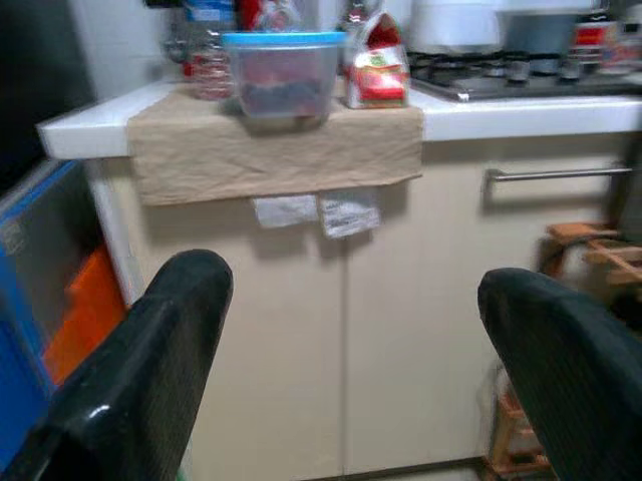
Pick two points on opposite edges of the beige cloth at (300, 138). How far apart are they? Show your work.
Actual span ≈ 34.3 cm
Opposite edges: (129, 153), (421, 128)
Span in the image = √((421 − 129)² + (153 − 128)²) = 293 px
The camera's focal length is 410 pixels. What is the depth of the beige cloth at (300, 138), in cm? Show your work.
Distance from the camera = focal length × actual span / span in the image = 410 × 34.3 / 293 = 48.0 cm
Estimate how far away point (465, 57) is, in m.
0.805
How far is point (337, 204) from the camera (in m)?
0.528
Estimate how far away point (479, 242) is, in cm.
60.1
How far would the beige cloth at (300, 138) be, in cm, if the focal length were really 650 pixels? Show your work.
Distance from the camera = focal length × actual span / span in the image = 650 × 34.3 / 293 = 76.1 cm
